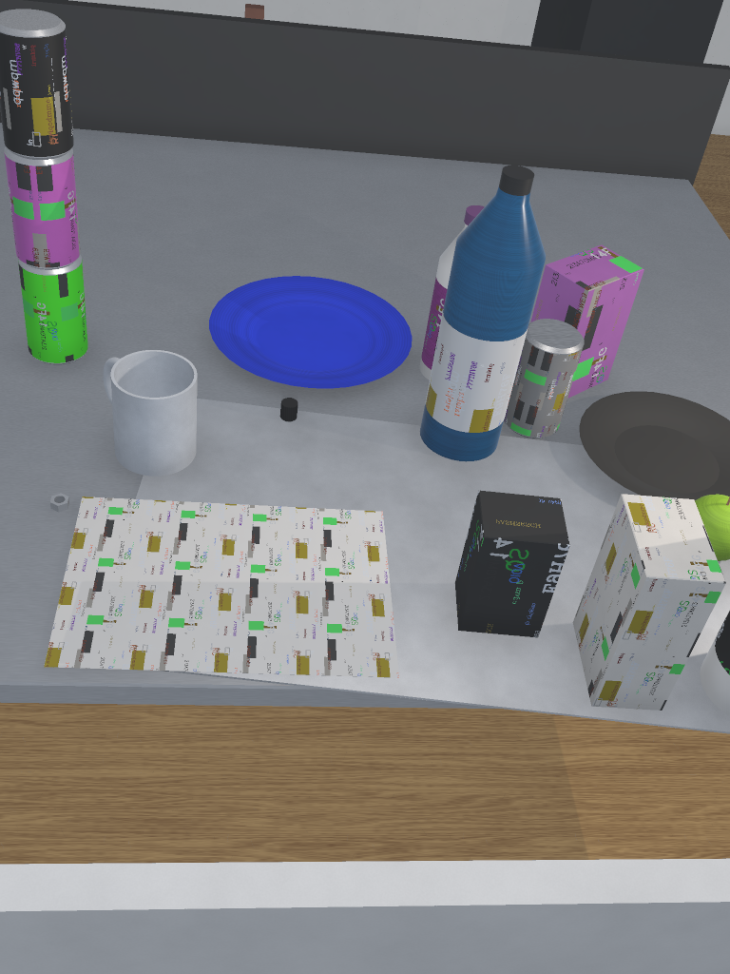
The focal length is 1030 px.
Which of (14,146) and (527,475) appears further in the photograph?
(527,475)

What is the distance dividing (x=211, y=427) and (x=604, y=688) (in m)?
0.498

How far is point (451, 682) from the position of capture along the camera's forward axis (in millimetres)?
890

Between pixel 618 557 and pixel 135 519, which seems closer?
pixel 618 557

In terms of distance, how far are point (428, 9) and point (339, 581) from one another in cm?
370.0

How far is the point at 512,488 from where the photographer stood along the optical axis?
3.593 ft

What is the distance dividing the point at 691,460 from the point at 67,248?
0.719 metres

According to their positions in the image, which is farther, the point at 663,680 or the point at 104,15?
the point at 104,15

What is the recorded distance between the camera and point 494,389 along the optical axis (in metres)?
1.061

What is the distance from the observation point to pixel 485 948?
0.460 meters

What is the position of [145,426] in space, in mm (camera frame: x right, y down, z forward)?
(-213, -59, 1002)

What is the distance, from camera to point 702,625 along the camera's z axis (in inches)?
32.27

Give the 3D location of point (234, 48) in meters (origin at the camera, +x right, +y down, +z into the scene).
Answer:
(-0.200, -0.669, 1.577)

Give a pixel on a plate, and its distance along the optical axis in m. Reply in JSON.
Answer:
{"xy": [310, 332], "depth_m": 1.272}

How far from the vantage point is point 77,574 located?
932mm

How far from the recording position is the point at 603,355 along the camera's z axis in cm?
123.1

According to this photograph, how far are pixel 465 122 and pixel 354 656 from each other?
3.578 feet

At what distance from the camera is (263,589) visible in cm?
94.5

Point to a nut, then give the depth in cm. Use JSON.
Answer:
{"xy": [57, 499], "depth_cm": 99.9}
